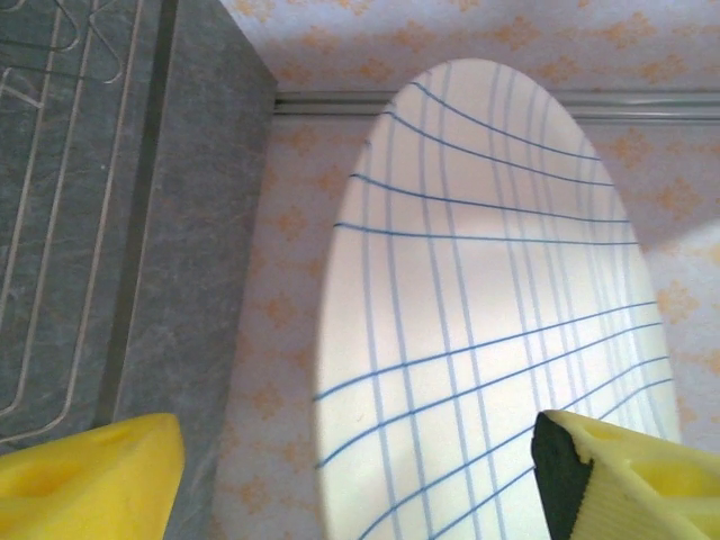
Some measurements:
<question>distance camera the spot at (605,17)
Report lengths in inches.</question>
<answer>18.9 inches</answer>
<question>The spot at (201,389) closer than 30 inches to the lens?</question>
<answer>yep</answer>
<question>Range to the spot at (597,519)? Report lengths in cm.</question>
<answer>7.2 centimetres</answer>
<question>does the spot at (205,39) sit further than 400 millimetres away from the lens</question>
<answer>yep</answer>
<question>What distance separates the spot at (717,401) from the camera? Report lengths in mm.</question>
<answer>554 millimetres</answer>
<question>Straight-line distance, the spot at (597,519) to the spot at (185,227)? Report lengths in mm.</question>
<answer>496 millimetres</answer>
